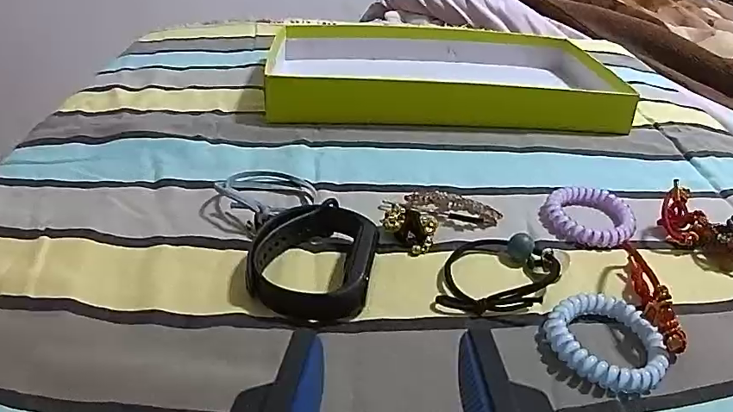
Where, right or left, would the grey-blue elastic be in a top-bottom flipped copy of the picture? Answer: left
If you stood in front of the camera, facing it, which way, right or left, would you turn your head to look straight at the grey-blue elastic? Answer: right
